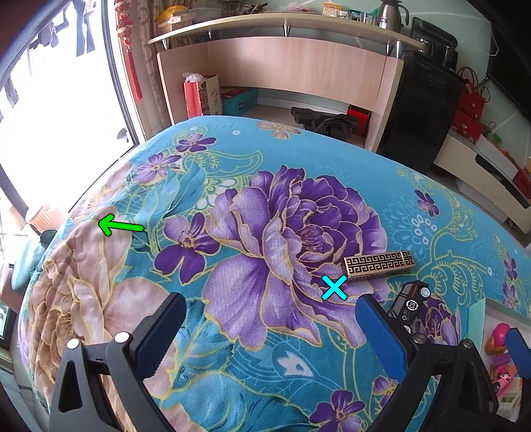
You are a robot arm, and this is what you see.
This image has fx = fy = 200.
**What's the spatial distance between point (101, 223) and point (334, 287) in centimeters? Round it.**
Roughly 27 centimeters in a straight line.

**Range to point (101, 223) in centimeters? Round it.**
About 19 centimeters.

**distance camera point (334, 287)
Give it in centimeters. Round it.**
Point (334, 287) sits about 17 centimeters away.

